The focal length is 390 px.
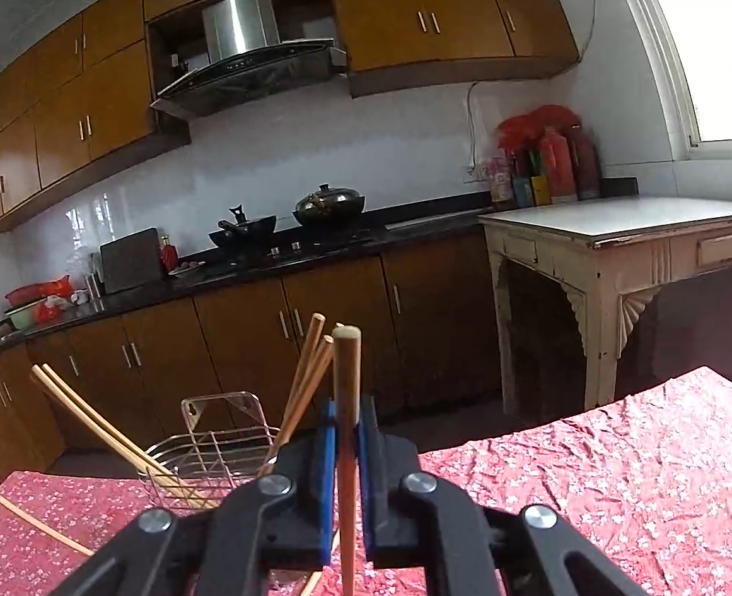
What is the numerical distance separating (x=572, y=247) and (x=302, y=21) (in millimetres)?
1822

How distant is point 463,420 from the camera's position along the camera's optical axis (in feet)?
4.854

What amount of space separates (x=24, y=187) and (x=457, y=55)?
90.00 inches

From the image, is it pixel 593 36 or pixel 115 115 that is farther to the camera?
pixel 115 115

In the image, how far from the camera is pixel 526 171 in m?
1.723

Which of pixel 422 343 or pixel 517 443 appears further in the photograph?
pixel 422 343

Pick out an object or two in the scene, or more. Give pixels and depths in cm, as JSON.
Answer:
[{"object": "worn cream side table", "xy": [631, 242], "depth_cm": 58.5}, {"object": "red flowered tablecloth", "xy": [631, 502], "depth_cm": 26.4}]

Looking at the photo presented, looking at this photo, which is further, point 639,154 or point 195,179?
point 195,179

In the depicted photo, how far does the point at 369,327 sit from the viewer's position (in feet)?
4.769

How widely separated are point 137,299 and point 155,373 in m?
0.332

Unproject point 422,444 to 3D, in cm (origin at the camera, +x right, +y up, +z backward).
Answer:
(21.8, -54.8, -137.6)

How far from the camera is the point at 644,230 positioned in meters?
0.575

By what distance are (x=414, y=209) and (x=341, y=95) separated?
69.5 cm

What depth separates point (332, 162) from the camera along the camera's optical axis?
72.40 inches

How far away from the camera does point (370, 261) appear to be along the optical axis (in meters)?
1.393

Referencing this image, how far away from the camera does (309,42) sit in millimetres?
1298

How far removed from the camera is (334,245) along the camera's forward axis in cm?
149.0

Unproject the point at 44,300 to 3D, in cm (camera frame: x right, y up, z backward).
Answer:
(-188.8, 0.7, -170.6)
